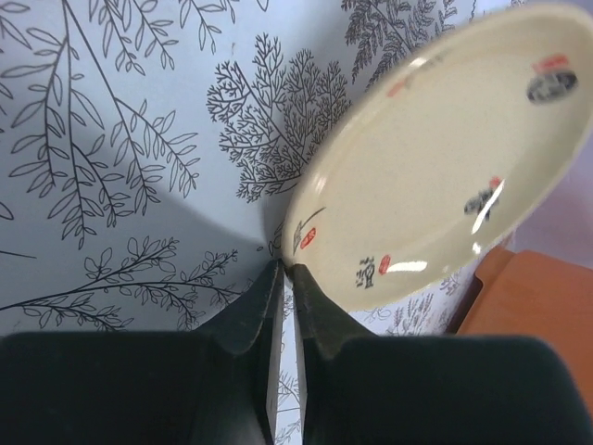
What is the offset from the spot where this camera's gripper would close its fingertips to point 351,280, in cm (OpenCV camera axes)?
(3.6, 1.2, 5.1)

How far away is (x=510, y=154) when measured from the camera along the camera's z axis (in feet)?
0.67

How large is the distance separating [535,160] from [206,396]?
22.9 centimetres

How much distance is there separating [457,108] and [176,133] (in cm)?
12.7

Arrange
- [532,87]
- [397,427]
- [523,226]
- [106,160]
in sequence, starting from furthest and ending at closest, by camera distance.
[523,226] → [532,87] → [106,160] → [397,427]

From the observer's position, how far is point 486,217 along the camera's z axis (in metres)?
0.23

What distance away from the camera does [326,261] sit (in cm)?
17.4

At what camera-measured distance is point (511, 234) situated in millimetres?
484

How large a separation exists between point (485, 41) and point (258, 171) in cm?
9.8

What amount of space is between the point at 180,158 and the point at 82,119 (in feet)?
0.09

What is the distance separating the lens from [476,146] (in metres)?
0.19

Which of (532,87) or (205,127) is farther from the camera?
(532,87)

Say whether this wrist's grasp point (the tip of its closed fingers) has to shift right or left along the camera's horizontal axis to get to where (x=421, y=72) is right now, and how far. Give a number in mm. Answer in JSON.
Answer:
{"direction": "right", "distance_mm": 51}

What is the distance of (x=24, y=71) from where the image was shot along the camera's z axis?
71 millimetres

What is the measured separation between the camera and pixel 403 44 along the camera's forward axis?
0.15 metres

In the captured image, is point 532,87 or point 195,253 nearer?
point 195,253

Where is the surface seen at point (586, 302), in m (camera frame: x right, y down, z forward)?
(0.291, 0.075, 0.351)

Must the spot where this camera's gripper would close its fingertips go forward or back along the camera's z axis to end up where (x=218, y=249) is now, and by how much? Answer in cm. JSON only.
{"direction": "back", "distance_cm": 2.4}

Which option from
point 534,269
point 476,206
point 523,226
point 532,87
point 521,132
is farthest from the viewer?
point 523,226

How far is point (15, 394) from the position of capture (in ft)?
0.10

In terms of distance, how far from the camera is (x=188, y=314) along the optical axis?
12.8 centimetres

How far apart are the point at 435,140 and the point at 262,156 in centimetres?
9.4

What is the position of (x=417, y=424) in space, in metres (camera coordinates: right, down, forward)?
(0.010, 0.016, 0.029)

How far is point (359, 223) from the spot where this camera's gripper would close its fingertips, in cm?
4.9

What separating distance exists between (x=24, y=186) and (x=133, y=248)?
3.2 cm

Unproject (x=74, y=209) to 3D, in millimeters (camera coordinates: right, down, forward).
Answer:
(-52, -4, 88)

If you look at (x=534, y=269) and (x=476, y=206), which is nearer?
(x=476, y=206)
